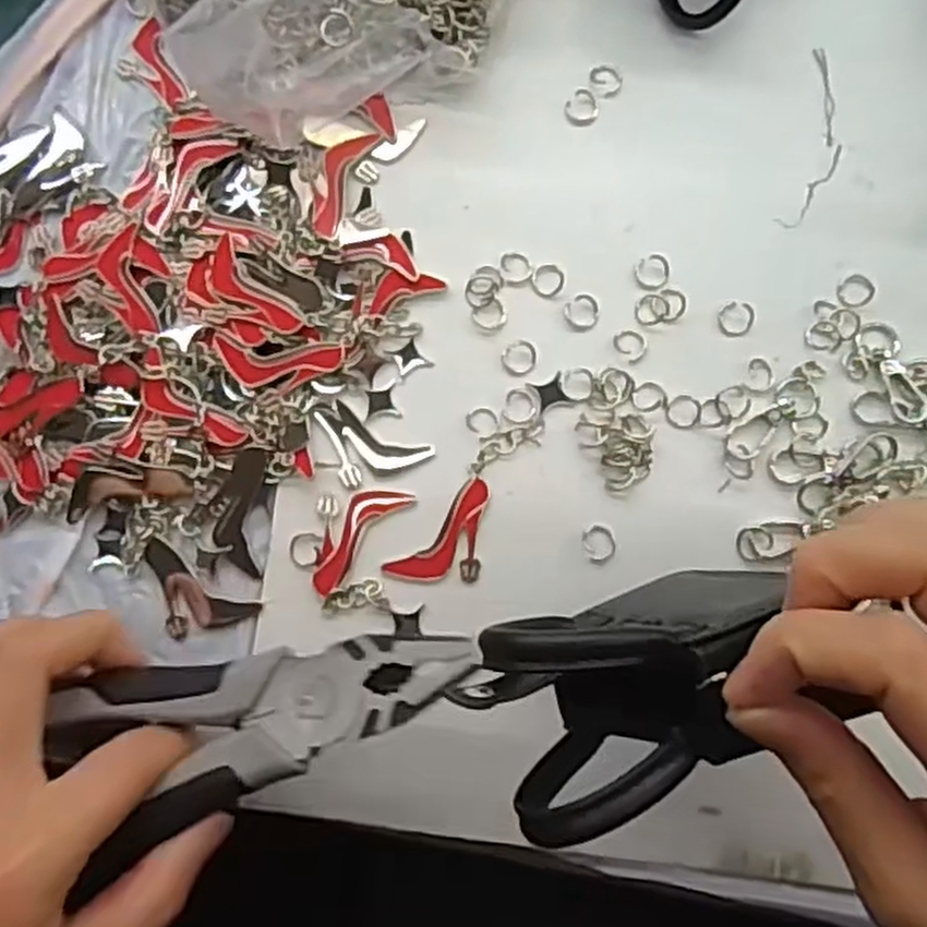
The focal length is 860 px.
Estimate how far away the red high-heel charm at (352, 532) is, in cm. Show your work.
Edge pixels: (408, 494), (318, 598)
Actual size ~ 5.0 cm
Size in the image = sqrt((408 - 318)**2 + (598 - 494)**2) = 138 px
Distance from the camera = focal length * actual size / size in the image = 860 * 5.0 / 138 = 31.2 cm
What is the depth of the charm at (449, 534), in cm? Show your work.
Edge pixels: (484, 480), (387, 577)
Actual size ~ 4.9 cm
Size in the image = sqrt((484 - 387)**2 + (577 - 480)**2) = 137 px
Distance from the camera = focal length * actual size / size in the image = 860 * 4.9 / 137 = 30.8 cm
